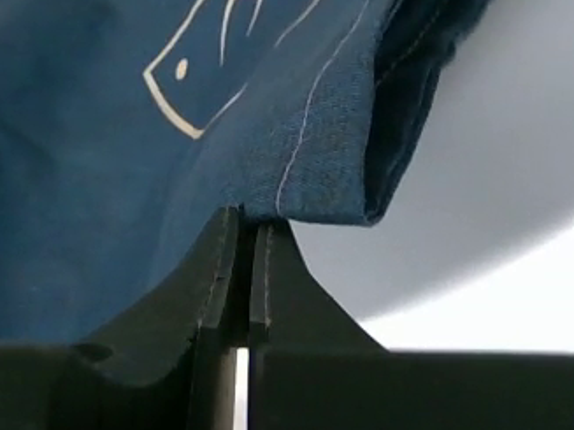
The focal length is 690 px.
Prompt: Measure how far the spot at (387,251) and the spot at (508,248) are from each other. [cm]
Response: approx. 6.4 cm

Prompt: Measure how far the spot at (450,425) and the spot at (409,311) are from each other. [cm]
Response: approx. 32.1 cm

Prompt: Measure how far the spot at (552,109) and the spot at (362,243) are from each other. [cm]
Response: approx. 11.9 cm

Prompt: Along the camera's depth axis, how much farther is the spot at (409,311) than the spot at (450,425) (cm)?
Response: approx. 31.5 cm

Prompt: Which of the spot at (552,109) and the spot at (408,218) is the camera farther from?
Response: the spot at (408,218)

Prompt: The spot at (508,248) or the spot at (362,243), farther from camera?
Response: the spot at (362,243)

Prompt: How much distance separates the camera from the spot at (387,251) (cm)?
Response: approx. 34.9 cm

